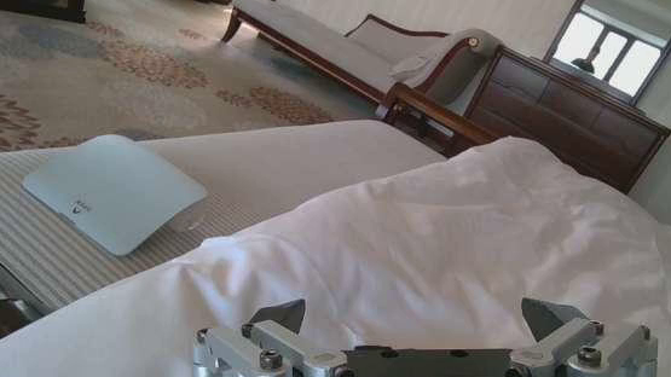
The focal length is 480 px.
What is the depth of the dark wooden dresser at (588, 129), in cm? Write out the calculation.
Actual span ≈ 108.5 cm
Edges: (483, 80), (650, 158)
Span in the image = √((650 - 483)² + (158 - 80)²) = 184 px
Depth = focal length · actual span / span in the image = 480 · 108.5 / 184 = 283.0 cm
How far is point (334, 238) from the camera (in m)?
0.43
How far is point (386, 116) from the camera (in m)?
1.78
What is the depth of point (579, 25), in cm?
309.8
